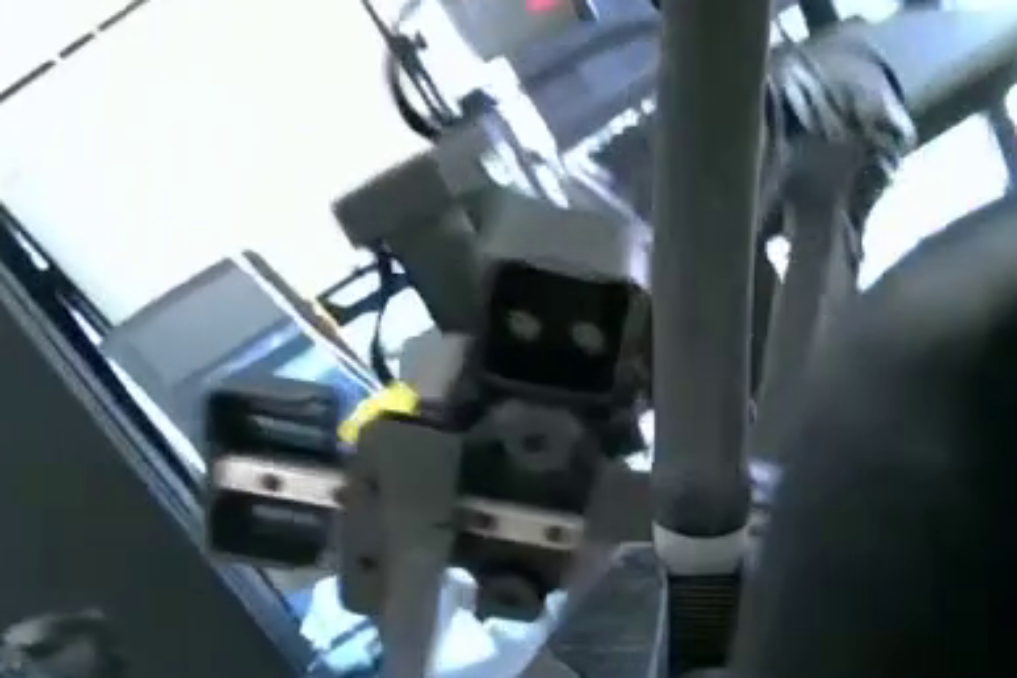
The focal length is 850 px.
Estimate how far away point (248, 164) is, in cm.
229.8
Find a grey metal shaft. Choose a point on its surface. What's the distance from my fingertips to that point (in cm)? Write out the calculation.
Where the fingertips would meet: pixel (708, 578), depth ≈ 10.9 cm
Grey metal shaft: pixel (708, 271), depth ≈ 9.0 cm
Ahead = object depth − fingertip depth = 9.0 − 10.9 = -1.9 cm
Right of the fingertips ≈ -0.2 cm
Down from the fingertips ≈ -3.6 cm
Total distance = √(ahead² + right² + down²) = √((-1.9)² + (-0.2)² + (-3.6)²) = 4.1 cm
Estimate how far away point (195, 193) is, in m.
2.31
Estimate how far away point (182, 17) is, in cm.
217.9
